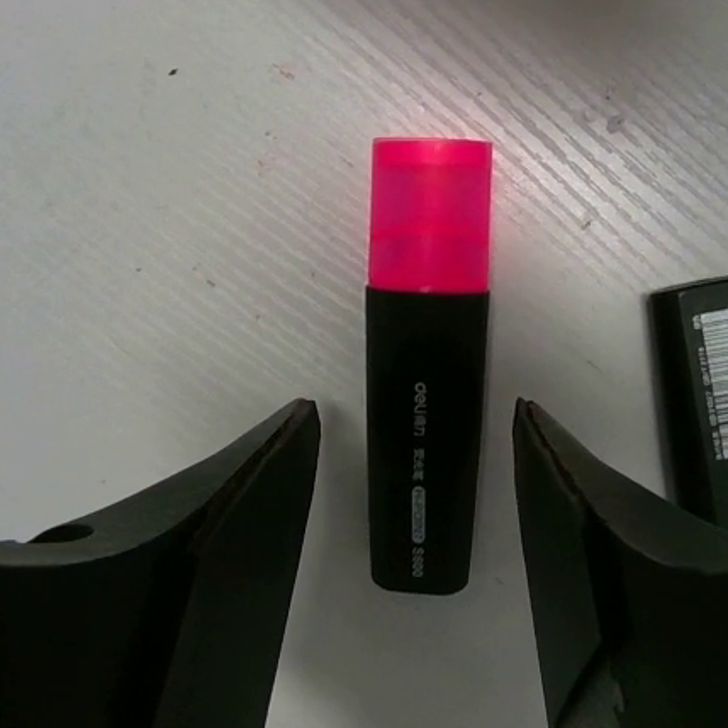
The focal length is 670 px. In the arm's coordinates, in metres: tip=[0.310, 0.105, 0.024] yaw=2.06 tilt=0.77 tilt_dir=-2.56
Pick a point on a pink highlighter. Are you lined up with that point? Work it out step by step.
Pink highlighter: pixel (430, 386)
Spot straight below the gripper: (413, 416)
Error right in the image ≈ 0.004 m
Error up in the image ≈ 0.008 m
Image right, in the arm's axes = (cos(yaw), sin(yaw)) = (cos(2.06), sin(2.06)) = (-0.470, 0.883)
Image up, in the arm's axes = (-sin(yaw), cos(yaw)) = (-0.883, -0.470)
Move = error right * image right + error up * image up = 0.004 * (-0.470, 0.883) + 0.008 * (-0.883, -0.470) = (-0.009, 0.000) m
Target = tip + move = (0.310, 0.105) + (-0.009, 0.000) = (0.301, 0.105) m
Distance to move = sqrt((-0.009)^2 + 0.000^2) = 0.009 m
Lined up (within 0.02 m)? 0.009 < 0.02, so yes
